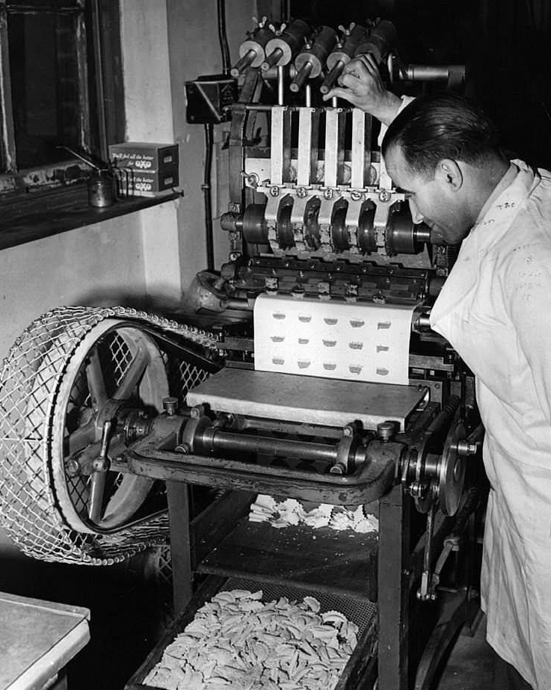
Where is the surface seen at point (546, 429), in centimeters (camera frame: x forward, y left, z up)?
(170, -49, -15)

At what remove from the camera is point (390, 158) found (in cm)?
170

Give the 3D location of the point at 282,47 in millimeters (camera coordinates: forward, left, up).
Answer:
(2168, -17, 685)

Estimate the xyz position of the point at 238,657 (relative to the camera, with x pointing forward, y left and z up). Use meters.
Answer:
(2.00, 0.08, -0.67)

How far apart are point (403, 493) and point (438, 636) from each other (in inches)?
29.9

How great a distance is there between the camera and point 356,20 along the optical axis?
12.8ft

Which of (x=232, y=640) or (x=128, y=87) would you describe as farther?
(x=128, y=87)

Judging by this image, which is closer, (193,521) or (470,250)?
(470,250)

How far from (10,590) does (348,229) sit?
1.30m

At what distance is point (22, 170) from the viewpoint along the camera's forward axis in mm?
2593

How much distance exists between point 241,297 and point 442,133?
2.47 ft

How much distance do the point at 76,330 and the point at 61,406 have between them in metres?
0.17

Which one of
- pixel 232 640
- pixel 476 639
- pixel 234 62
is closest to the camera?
pixel 232 640

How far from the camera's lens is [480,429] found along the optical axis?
2.13 m

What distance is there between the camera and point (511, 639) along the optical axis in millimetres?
1955

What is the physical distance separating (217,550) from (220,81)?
54.3 inches

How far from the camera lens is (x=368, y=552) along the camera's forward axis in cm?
223

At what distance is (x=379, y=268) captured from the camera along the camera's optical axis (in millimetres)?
2276

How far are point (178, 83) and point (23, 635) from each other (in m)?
2.02

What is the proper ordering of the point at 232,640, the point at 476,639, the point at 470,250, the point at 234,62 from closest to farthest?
the point at 470,250
the point at 232,640
the point at 476,639
the point at 234,62

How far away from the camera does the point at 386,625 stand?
1929 mm

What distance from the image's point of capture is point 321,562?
2180mm

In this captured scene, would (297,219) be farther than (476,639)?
No
